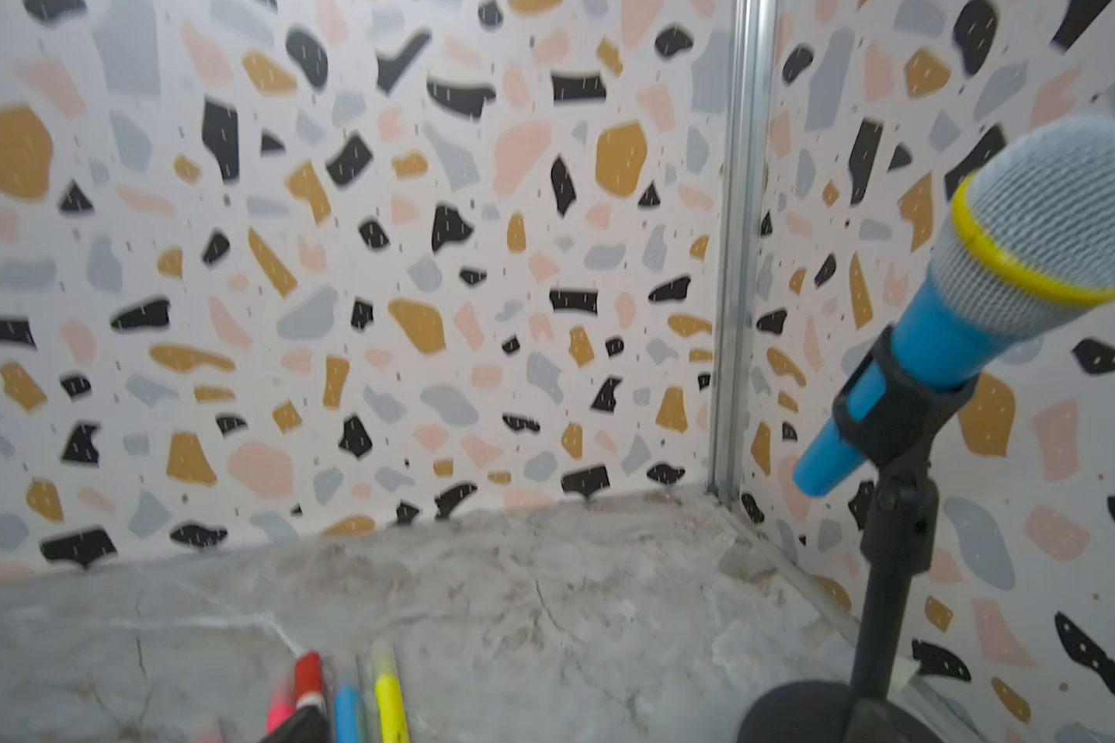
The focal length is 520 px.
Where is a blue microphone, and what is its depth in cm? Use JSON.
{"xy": [1058, 227], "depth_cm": 13.6}
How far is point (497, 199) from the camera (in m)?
0.51
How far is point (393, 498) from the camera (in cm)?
56.1
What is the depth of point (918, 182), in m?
0.38
